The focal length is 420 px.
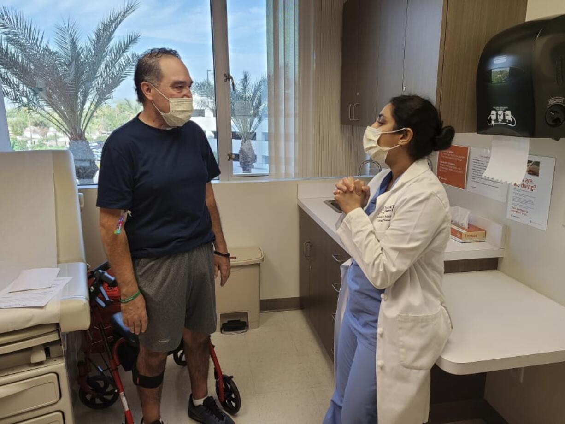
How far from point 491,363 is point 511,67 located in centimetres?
94

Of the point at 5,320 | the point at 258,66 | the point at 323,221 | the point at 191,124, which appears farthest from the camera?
the point at 258,66

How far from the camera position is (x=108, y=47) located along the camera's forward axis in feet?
8.69

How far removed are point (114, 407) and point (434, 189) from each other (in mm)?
1875

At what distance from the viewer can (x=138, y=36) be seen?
2674mm

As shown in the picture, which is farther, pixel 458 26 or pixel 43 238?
pixel 43 238

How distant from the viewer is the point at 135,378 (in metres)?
1.80

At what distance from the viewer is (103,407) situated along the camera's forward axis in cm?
206

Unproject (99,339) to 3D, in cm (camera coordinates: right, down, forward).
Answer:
(-99, 69, 224)

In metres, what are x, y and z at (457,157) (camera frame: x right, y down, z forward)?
(0.85, -0.26, 2.01)

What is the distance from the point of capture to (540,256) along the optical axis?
5.23ft

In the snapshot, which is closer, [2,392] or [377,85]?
[2,392]

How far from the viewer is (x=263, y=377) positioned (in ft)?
7.59

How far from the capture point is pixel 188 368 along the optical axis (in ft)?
6.52

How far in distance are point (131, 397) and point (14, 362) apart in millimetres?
775

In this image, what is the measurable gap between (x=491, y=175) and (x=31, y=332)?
1790mm

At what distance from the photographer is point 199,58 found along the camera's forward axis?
2.79m

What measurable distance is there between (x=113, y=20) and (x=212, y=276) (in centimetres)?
187

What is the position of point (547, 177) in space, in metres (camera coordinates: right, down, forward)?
(0.98, -0.13, 1.53)

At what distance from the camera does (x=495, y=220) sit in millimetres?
1816

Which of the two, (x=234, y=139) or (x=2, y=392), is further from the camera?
(x=234, y=139)

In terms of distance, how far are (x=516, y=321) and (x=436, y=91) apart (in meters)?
0.91

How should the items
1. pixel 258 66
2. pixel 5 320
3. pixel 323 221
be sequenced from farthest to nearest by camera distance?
pixel 258 66 → pixel 323 221 → pixel 5 320
